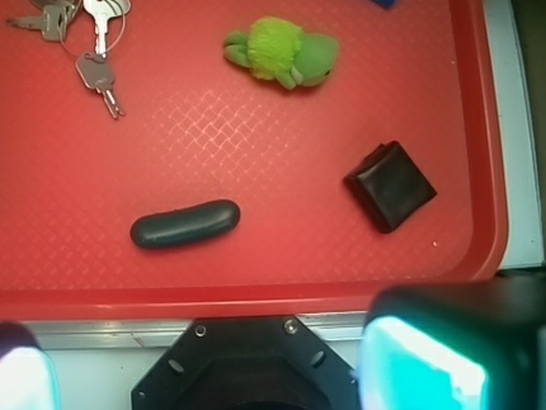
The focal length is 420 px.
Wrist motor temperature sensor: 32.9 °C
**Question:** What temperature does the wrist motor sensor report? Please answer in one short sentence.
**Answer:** The wrist motor temperature sensor reports 32.9 °C.

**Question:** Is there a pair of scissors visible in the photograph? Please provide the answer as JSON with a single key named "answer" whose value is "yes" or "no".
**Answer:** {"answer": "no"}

**Question:** depth from camera for the plastic pickle at [186, 225]
I need it in centimetres. Use a full sentence.
**Answer:** From where the picture was taken, the plastic pickle at [186, 225] is about 25.9 centimetres away.

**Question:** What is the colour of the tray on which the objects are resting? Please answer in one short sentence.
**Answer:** The tray is red.

**Question:** Range to the black box at [389, 185]? I need it in centimetres. Use a full sentence.
**Answer:** The estimated depth of the black box at [389, 185] from the camera is 28.0 centimetres.

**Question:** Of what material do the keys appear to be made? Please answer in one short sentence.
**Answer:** The keys appear to be made of metal.

